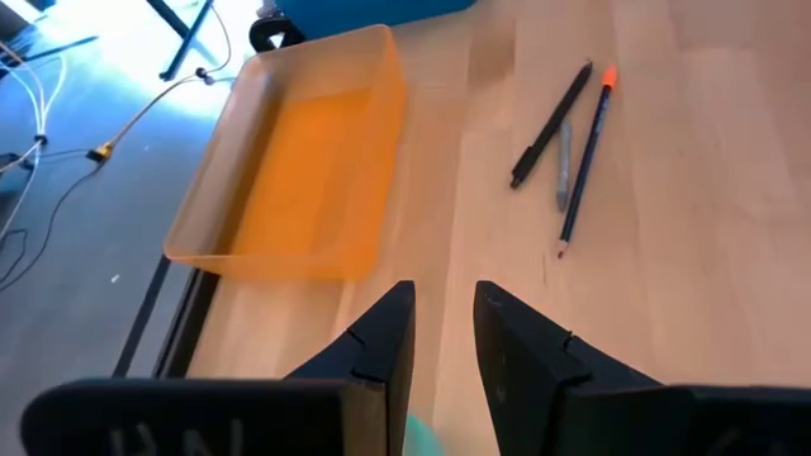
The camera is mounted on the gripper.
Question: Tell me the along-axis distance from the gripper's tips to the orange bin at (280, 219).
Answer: 30.8 centimetres.

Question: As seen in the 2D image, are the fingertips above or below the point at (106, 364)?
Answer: Above.

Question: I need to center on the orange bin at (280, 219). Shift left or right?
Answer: Left.

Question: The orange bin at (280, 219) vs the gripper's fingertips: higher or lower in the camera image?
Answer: Higher.

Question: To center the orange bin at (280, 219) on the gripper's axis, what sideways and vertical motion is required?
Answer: Left 14.5 centimetres and down 7.8 centimetres.

